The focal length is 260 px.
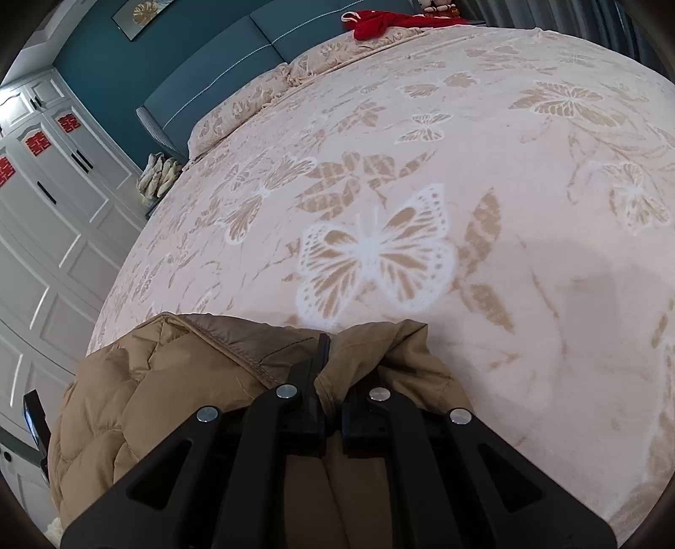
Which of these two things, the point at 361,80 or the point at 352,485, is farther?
the point at 361,80

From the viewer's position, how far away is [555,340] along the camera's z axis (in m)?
0.07

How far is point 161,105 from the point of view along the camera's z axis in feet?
3.63

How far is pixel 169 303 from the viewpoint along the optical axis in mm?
273

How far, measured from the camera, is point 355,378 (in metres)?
0.09

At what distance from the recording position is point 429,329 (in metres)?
0.11

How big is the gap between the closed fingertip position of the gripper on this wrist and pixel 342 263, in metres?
0.05

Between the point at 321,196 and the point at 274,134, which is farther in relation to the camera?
the point at 274,134

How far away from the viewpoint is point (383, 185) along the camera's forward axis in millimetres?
185

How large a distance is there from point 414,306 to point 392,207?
7.5 centimetres

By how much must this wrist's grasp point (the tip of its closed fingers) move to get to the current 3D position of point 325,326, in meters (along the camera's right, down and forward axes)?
(-0.008, -0.009, 0.008)

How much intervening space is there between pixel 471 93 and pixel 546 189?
198 millimetres

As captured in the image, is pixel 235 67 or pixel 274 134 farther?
pixel 235 67

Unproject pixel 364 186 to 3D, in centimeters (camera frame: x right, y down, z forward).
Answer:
(2.1, -6.9, 19.5)

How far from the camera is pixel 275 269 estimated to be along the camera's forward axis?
19.2cm

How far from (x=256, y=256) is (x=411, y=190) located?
137 mm

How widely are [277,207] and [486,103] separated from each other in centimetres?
24.6

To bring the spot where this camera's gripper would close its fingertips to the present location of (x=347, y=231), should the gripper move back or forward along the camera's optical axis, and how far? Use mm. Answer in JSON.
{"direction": "forward", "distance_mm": 44}

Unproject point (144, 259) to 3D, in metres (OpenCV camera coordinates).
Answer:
(-0.474, -0.038, 0.512)

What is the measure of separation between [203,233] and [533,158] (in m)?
0.39

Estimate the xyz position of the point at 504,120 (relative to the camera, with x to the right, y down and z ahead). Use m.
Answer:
(0.146, -0.135, 0.163)

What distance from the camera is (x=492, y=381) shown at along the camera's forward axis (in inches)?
3.16

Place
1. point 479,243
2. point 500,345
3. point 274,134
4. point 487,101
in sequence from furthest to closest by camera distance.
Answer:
point 274,134
point 487,101
point 479,243
point 500,345

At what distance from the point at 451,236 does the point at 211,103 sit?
5.361 feet

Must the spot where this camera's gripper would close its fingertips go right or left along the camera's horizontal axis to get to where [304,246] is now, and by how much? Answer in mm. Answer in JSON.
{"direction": "left", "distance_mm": 25}

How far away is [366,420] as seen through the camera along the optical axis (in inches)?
2.75

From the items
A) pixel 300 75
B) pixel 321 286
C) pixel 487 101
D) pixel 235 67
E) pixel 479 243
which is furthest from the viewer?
pixel 235 67
